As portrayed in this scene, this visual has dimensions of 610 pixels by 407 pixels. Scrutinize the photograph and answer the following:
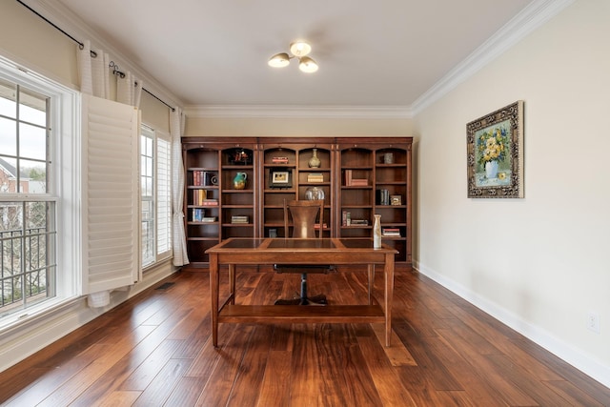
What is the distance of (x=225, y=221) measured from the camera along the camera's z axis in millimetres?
4664

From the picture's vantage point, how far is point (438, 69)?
3.29m

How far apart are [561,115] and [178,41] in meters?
3.26

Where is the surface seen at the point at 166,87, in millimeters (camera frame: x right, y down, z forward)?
(-1901, -1594, 3857)

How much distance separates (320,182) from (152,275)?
9.00 ft

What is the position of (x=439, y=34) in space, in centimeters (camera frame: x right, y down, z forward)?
(124, -155, 259)

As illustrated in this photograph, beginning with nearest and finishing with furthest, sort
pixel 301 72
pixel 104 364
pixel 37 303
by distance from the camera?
1. pixel 104 364
2. pixel 37 303
3. pixel 301 72

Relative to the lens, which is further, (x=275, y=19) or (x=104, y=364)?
(x=275, y=19)

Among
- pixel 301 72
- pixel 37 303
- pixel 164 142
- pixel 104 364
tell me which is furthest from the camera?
pixel 164 142

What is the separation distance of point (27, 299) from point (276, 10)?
2975mm

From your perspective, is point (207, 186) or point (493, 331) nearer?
point (493, 331)

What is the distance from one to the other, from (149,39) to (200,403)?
119 inches

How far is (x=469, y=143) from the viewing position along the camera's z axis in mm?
3043

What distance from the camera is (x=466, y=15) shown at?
2309mm

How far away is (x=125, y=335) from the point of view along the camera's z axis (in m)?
2.30

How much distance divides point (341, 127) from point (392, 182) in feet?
4.08

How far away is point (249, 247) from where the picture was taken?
7.47ft

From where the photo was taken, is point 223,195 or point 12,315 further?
point 223,195

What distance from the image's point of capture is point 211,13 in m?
2.30

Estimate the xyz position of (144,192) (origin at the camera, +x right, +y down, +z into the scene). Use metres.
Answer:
(-2.07, -0.15, 3.62)

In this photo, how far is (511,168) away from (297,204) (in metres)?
2.05

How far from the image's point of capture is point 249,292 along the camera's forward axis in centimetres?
336

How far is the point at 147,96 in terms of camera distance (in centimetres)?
361
